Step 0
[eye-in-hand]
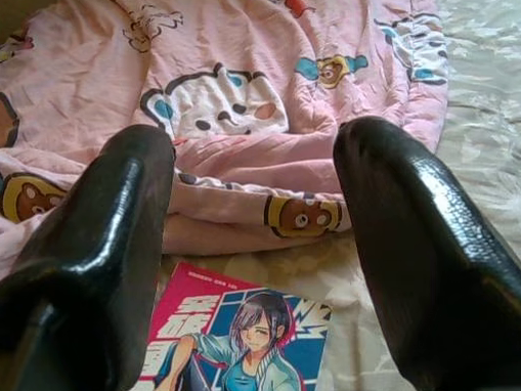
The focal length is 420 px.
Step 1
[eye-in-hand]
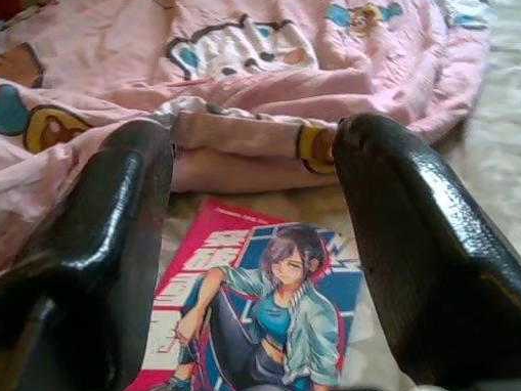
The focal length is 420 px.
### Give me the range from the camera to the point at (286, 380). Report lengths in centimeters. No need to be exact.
approx. 28 cm

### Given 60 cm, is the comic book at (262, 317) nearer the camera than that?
yes

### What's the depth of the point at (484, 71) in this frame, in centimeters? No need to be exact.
approx. 51 cm

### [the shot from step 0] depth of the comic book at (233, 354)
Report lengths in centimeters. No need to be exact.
approx. 34 cm

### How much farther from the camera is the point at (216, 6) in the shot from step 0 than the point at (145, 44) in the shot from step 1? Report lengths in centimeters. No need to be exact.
19 cm

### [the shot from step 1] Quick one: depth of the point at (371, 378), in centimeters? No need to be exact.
approx. 28 cm

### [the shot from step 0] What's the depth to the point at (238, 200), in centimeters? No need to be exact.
approx. 38 cm

